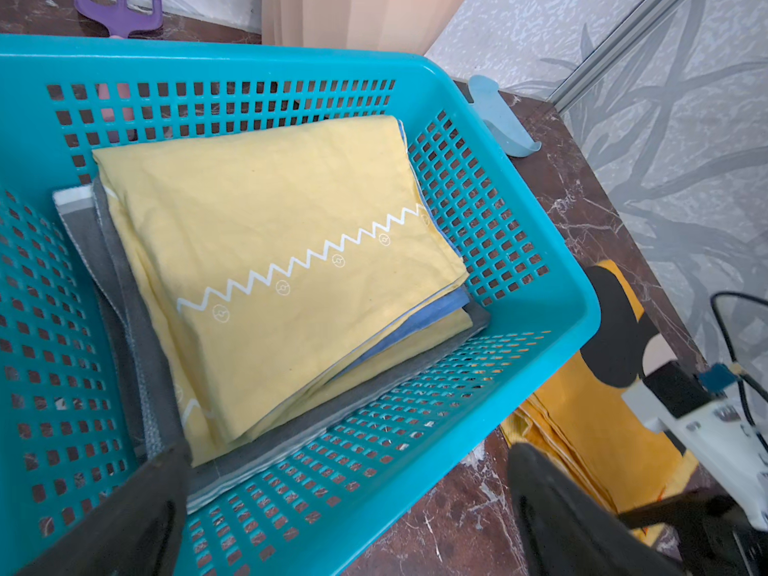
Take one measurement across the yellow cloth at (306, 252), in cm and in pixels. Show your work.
Actual size ≈ 23.0 cm
Edges: (147, 306), (426, 212)
Apparent size = √((426 - 147)² + (306 - 212)²) = 294 px
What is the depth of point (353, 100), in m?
0.300
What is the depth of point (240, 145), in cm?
24.9
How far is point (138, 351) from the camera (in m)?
0.200
